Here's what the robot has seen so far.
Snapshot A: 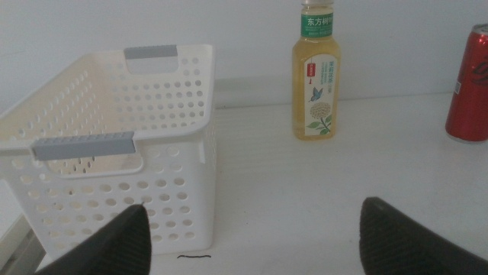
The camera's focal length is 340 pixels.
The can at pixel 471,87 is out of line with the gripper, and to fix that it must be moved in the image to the left.
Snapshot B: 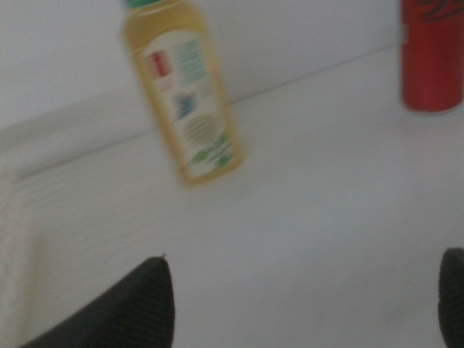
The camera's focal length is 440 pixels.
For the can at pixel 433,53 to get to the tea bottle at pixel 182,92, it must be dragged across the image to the left.
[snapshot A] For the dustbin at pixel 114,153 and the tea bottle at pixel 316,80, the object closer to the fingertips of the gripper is the dustbin.
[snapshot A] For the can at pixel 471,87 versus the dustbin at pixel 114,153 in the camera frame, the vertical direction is up.
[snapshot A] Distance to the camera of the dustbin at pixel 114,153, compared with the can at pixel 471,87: closer.
